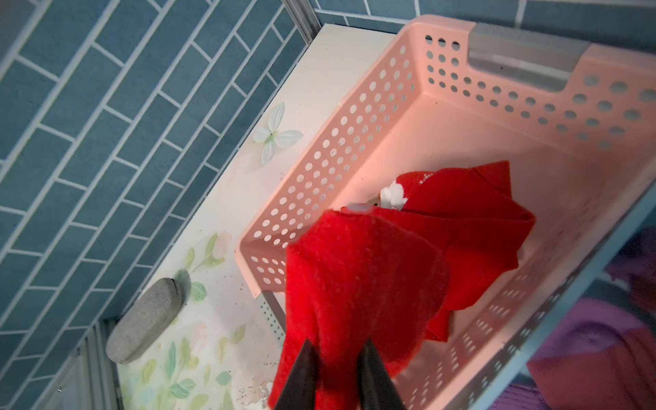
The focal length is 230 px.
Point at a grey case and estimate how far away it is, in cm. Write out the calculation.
Pixel: (146, 323)
Endpoints: (112, 360), (177, 284)
Apparent size = √((177 - 112)² + (360 - 284)²) = 100 px
Actual size ≈ 15.9 cm
Distance = focal length · actual size / apparent size = 230 · 15.9 / 100 = 36.6 cm
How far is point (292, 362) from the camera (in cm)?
7.7
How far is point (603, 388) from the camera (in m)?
0.153
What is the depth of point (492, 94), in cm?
22.1
